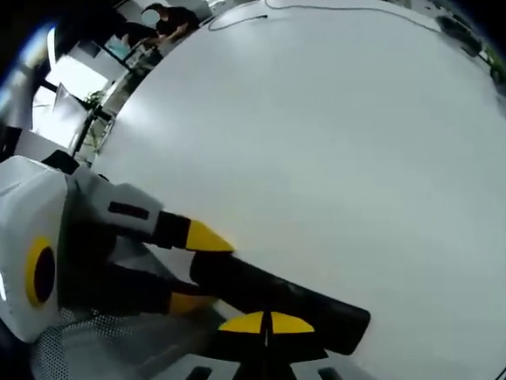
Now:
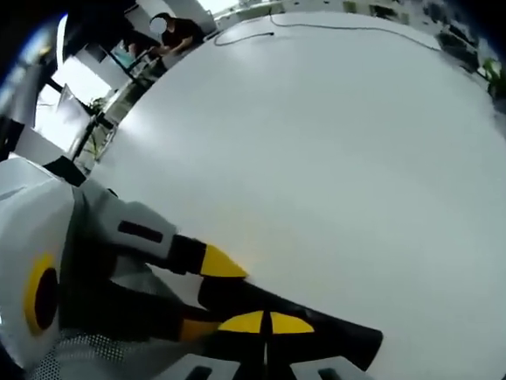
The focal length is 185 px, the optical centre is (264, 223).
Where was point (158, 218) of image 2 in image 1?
[145, 198]
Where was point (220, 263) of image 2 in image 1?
[205, 237]
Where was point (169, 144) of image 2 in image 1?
[165, 130]
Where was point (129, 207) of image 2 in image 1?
[118, 189]
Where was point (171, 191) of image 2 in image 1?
[166, 174]
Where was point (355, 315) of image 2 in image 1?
[341, 293]
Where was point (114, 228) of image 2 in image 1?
[105, 209]
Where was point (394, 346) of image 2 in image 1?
[382, 328]
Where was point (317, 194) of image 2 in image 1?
[303, 171]
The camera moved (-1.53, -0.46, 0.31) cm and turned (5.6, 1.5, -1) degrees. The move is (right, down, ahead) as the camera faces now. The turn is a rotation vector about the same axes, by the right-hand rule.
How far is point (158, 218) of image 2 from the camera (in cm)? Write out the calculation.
Match in image 1: (145, 198)
Lens distortion: too large to triangulate
Depth by eye ≈ 8.8 cm
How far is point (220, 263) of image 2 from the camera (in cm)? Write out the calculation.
Match in image 1: (205, 237)
Lens distortion: small
With the camera's turn undone = (205, 237) rotated by (-5.6, -1.5, 1) degrees = (198, 254)
Shift in x = 198 − 220 = -22 px
Pixels from centre = 198 − 264 = -66 px
Depth = (focal length × move right − pixels from centre × move ahead) ÷ shift = (185 × (-1.53) − (-66) × 0.31) ÷ (-22) = (-283.05 − (-20.46)) ÷ (-22) = -262.59 ÷ (-22) = 11.9 cm
